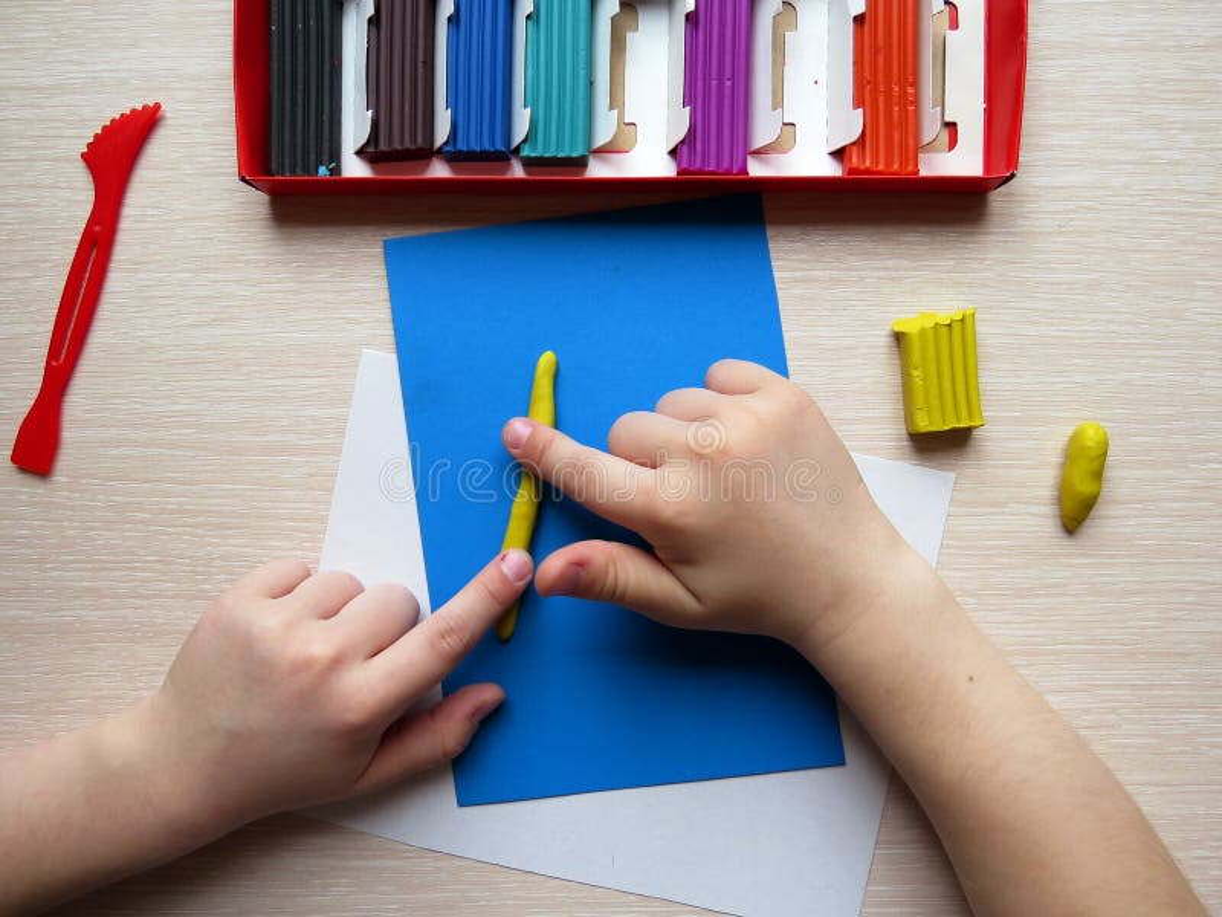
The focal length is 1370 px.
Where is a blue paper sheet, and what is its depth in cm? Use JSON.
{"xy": [468, 480], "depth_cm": 47.4}
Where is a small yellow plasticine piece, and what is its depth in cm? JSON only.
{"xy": [530, 482], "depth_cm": 46.8}
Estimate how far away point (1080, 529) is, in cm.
47.3
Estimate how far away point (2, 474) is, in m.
0.477
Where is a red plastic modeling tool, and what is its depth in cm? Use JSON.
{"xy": [83, 283], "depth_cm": 47.8}
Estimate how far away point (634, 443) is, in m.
0.445
